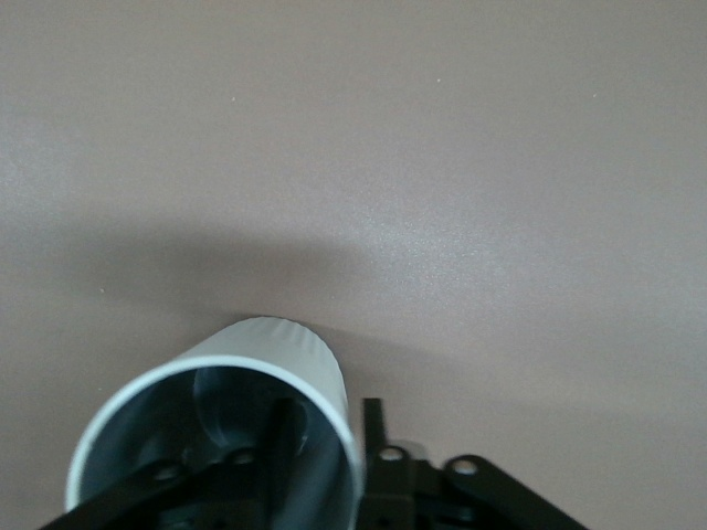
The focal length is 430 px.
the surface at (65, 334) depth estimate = 0.208 m
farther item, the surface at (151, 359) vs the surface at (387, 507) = the surface at (151, 359)
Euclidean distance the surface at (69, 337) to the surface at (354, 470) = 0.164 m
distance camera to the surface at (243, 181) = 0.211 m
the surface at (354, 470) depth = 0.128 m
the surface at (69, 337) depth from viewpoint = 0.208 m
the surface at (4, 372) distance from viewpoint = 0.207 m
